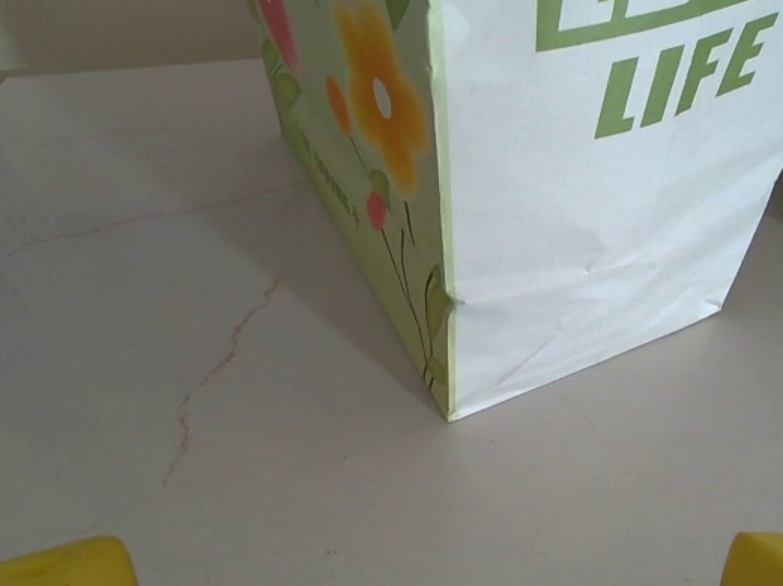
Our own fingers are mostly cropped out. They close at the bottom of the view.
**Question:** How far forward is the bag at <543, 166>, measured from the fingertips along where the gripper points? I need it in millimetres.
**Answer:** Approximately 62 mm

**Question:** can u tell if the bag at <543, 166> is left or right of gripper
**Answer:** Right

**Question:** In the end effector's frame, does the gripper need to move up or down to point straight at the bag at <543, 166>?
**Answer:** Up

